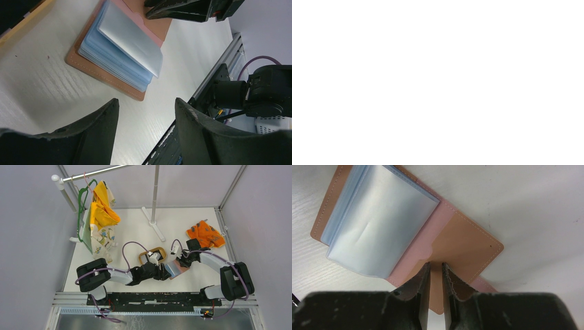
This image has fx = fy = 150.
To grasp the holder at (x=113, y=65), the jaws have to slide left.
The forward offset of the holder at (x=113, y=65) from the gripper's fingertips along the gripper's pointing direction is 1.6 inches.
